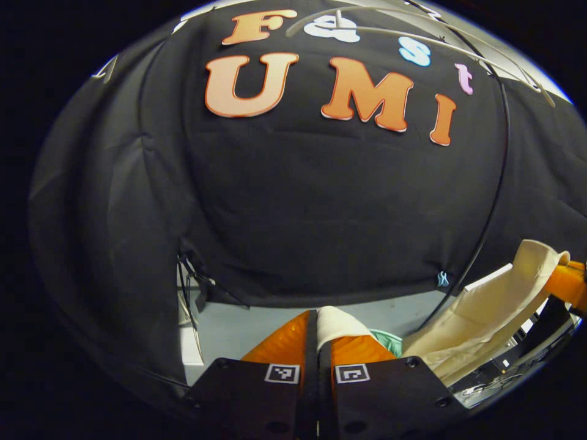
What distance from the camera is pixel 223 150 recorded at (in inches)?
24.87

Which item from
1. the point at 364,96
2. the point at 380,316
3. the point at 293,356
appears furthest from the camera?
the point at 380,316

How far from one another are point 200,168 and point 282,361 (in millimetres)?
756

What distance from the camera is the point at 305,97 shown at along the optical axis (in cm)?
53.6

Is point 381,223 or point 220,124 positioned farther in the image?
point 381,223

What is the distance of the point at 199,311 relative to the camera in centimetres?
84.3

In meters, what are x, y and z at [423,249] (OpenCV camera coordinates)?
(0.622, 0.161, 0.784)

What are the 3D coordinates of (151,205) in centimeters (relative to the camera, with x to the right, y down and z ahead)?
(-53.9, -6.4, 59.5)

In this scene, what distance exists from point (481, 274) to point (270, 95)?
140.7cm

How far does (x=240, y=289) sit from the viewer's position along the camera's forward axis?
0.94m

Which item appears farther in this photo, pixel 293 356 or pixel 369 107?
pixel 369 107

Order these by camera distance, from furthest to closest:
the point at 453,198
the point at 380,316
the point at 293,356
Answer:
the point at 380,316 > the point at 453,198 > the point at 293,356

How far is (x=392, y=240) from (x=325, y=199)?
368 millimetres

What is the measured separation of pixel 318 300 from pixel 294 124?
3.089 feet

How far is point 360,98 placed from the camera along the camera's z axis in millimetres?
520

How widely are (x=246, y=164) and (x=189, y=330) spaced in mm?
907

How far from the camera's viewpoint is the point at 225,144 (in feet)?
2.03

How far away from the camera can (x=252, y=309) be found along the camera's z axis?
905mm

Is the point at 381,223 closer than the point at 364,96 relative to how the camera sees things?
No

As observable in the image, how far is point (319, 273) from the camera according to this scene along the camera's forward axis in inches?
35.17

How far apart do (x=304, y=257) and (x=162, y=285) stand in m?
0.64

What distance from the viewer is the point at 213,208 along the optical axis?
752 millimetres

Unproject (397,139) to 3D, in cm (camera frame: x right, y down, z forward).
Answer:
(36.6, -33.7, 58.3)
